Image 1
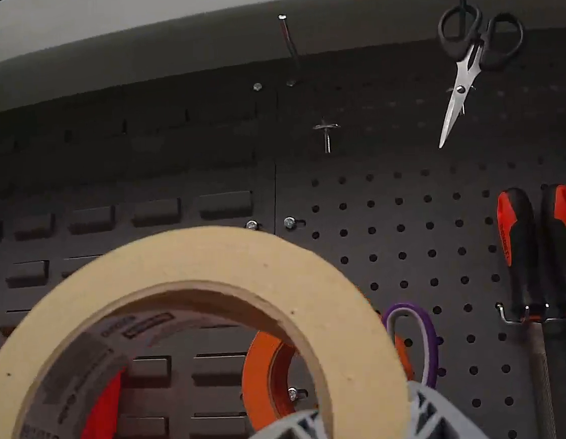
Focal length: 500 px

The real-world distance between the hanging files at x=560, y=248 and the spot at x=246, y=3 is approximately 22 in.
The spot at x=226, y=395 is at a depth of 16 in.
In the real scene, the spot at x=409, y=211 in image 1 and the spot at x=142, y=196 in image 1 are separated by 10 in, point to point.
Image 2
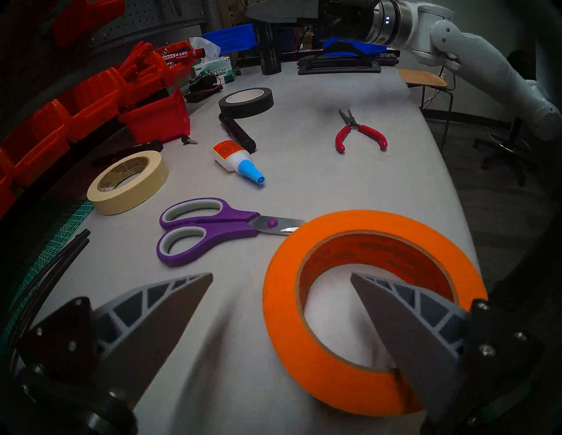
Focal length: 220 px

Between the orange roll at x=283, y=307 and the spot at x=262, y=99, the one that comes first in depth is the orange roll at x=283, y=307.
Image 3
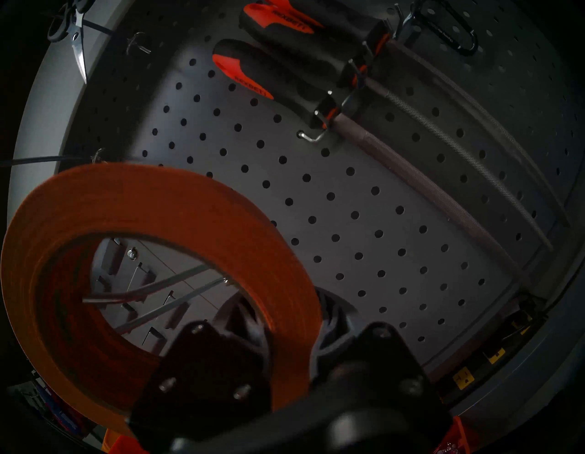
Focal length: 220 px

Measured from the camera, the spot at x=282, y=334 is 3 in away.
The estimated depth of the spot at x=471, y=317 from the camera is 7 in.
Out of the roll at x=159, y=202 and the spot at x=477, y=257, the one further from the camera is the spot at x=477, y=257.
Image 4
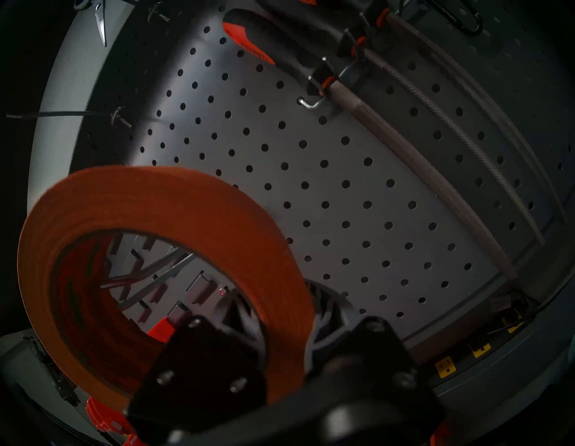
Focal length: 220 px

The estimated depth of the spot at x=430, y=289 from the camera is 7 in.
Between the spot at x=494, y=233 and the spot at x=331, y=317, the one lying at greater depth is the spot at x=494, y=233.
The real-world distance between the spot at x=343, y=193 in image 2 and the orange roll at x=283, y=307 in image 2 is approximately 6 in.
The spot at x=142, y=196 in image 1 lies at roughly 20 in from the camera.
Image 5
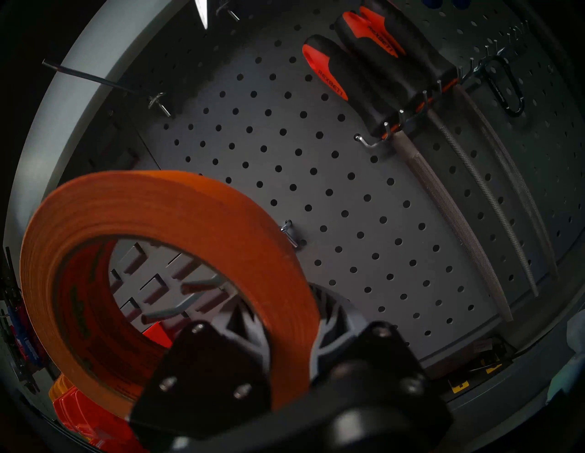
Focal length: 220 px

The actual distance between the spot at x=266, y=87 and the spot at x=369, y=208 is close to 6 in.
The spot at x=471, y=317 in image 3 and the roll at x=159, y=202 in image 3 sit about 10 in from each other.
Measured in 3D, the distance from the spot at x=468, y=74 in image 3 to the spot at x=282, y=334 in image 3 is 9 in.
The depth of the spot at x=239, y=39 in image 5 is 8 in.
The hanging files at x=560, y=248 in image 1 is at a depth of 14 in.
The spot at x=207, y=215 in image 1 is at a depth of 19 in.
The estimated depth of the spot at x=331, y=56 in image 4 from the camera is 6 in.
